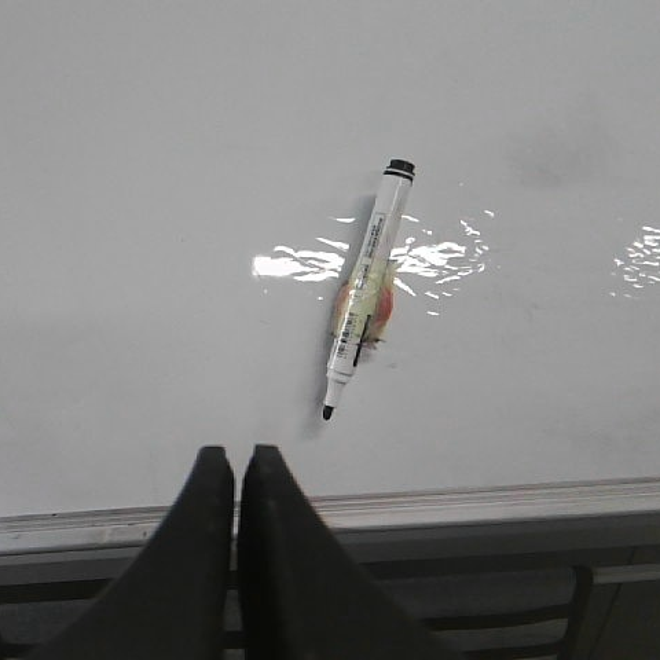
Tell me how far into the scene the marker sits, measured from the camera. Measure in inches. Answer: 13 inches
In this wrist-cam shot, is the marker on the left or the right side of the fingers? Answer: Right
